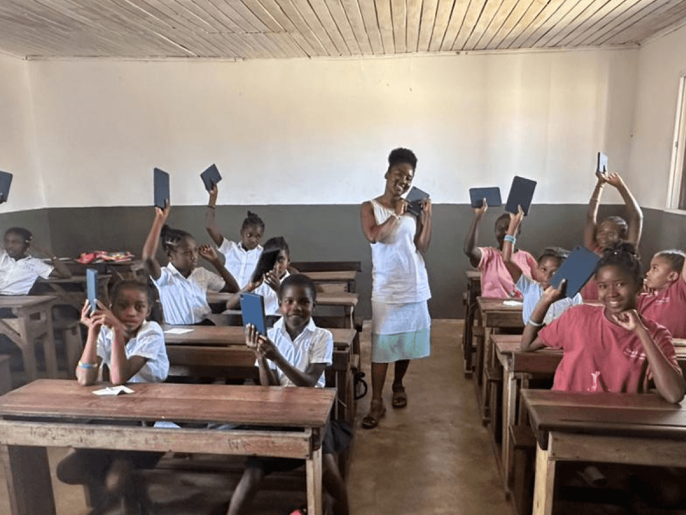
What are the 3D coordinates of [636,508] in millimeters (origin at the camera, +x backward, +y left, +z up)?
(-2470, -1420, -1218)

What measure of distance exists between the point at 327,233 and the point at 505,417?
384 cm

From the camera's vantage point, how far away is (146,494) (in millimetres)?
2583

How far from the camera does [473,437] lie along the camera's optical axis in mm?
3399

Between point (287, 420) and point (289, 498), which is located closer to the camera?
point (287, 420)

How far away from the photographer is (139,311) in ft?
8.15

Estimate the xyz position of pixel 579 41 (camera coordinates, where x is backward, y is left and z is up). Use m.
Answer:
(-5.35, -2.40, 2.18)

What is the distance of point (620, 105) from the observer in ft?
18.5

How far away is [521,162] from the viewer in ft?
19.3

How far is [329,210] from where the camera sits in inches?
247

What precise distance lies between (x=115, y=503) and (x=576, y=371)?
233cm

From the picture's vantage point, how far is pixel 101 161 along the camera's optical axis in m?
6.39

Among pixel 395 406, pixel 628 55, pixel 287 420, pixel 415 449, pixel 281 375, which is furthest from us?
pixel 628 55

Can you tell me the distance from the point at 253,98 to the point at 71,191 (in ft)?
8.11

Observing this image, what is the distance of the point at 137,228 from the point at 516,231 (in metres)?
4.63

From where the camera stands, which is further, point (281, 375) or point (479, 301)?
point (479, 301)

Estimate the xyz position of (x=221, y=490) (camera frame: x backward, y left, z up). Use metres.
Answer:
(-2.83, 0.66, -1.27)

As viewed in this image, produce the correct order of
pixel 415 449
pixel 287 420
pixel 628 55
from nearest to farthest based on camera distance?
pixel 287 420 < pixel 415 449 < pixel 628 55

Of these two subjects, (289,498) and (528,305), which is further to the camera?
(528,305)

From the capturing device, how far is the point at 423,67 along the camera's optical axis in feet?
19.4

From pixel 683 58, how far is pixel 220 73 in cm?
468

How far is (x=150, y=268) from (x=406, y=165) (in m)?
1.91

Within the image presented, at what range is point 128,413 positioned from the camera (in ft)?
6.39
